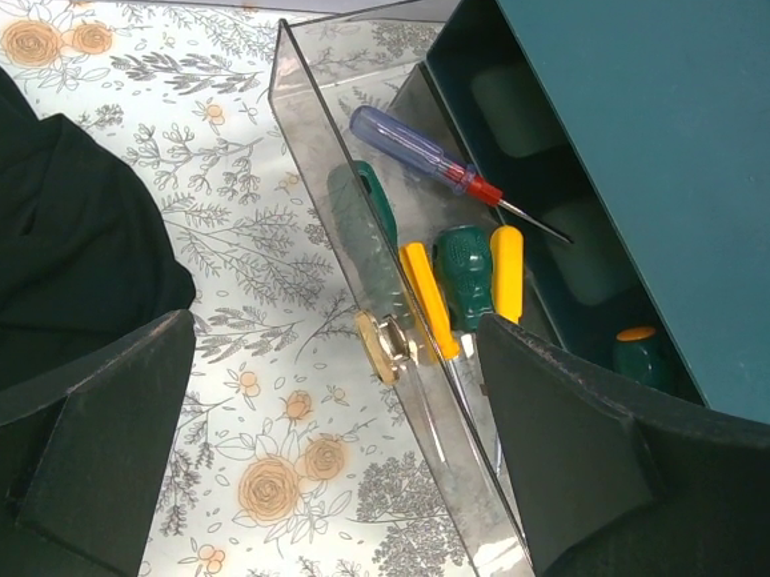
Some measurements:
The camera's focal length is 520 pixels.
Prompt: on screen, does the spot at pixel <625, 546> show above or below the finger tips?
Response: Below.

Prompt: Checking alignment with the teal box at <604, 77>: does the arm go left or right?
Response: Right.

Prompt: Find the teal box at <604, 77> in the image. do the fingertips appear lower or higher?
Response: Lower.

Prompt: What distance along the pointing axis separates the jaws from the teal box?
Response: 18.1 cm.

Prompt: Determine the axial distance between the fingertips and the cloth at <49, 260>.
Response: 10.8 cm.

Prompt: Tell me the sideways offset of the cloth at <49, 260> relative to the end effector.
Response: Left 16.5 cm.

